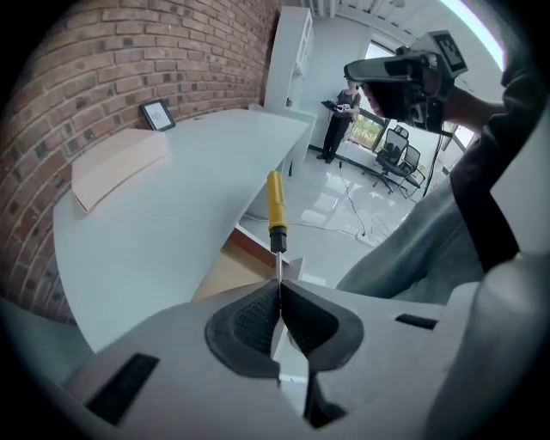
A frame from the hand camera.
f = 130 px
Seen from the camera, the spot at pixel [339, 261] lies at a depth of 1025 mm.
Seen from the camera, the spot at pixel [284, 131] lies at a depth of 484 mm.
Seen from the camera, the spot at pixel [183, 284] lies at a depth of 103 mm.
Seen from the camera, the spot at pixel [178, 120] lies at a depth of 463 mm.
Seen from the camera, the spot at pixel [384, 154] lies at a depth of 2006 mm.
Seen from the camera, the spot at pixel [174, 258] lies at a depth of 115 mm.
